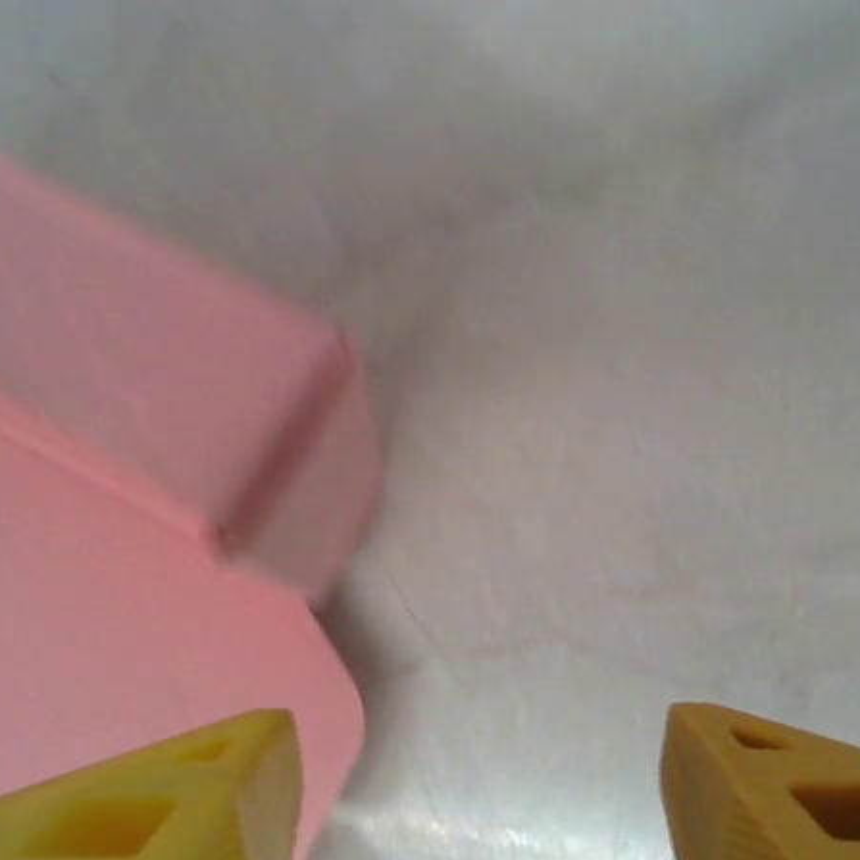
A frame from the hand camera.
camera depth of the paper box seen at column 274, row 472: 5 inches.
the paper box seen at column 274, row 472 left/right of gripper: Left.
